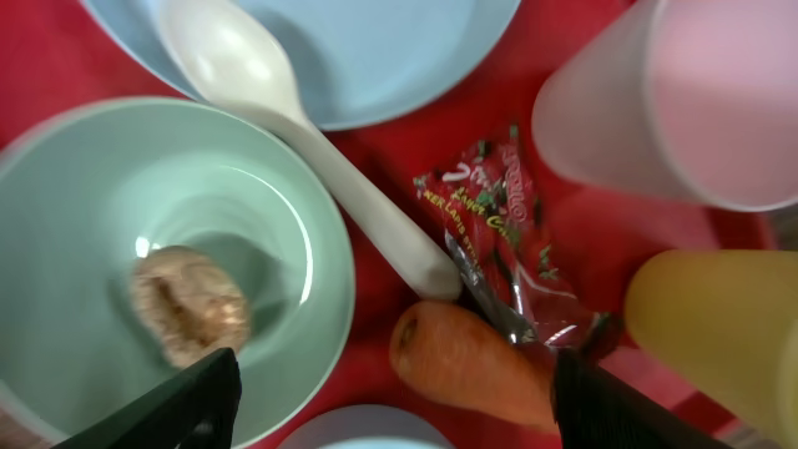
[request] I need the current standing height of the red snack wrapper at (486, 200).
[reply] 0.039 meters
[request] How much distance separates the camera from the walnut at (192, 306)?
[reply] 0.151 meters
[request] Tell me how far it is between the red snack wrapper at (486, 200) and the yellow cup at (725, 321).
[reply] 0.094 meters
